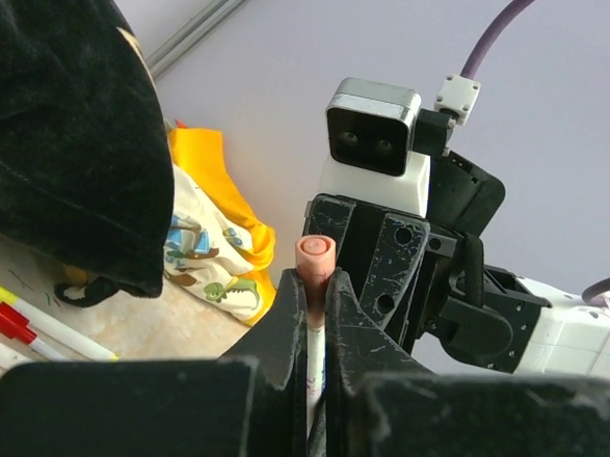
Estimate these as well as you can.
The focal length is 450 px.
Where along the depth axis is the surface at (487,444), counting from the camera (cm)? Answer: about 3.0 centimeters
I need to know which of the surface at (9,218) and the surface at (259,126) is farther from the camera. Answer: the surface at (259,126)
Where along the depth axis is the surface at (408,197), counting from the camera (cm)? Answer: about 23.2 centimeters
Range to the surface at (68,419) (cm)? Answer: about 3.2 centimeters
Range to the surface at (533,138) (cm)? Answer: about 66.0 centimeters
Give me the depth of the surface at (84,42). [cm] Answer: about 29.2 centimeters
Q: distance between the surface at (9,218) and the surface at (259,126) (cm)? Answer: about 54.8 centimeters
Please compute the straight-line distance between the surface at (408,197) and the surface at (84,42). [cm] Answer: about 23.2 centimeters
